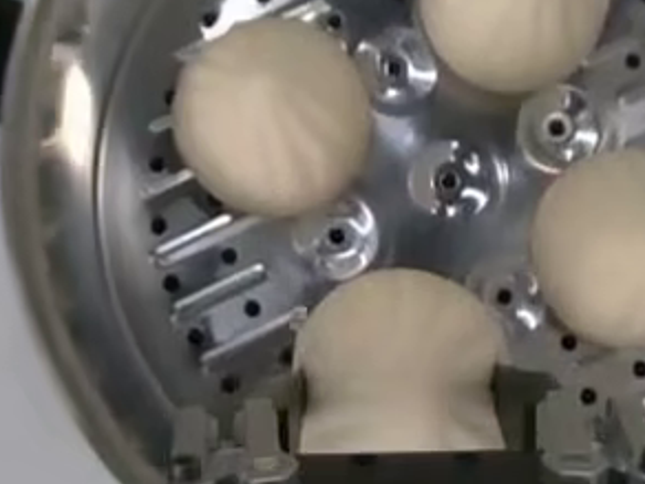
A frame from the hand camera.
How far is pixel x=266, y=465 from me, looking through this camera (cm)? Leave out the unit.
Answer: 15.4
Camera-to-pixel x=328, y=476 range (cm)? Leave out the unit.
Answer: 15.9
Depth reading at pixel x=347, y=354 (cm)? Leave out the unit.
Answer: 24.0
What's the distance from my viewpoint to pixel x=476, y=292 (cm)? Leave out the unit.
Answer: 28.0
